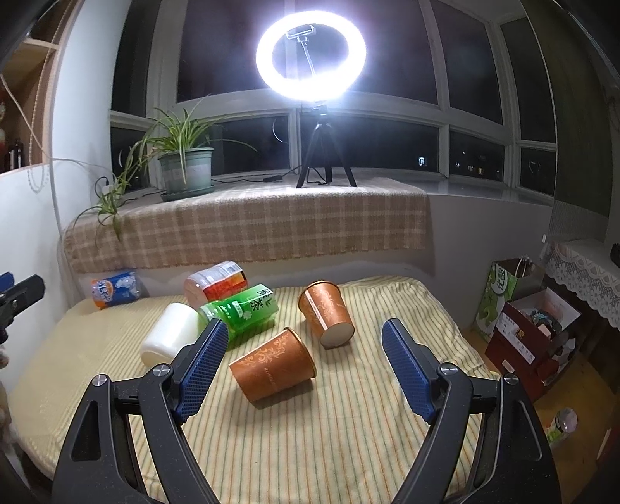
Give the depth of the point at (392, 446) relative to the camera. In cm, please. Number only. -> 17.2
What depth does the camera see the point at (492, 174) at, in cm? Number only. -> 125.2
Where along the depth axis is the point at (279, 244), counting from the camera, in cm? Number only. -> 46.7
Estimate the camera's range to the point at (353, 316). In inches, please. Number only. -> 15.0
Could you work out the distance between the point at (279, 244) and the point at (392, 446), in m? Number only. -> 0.392
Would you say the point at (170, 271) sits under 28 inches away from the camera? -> yep
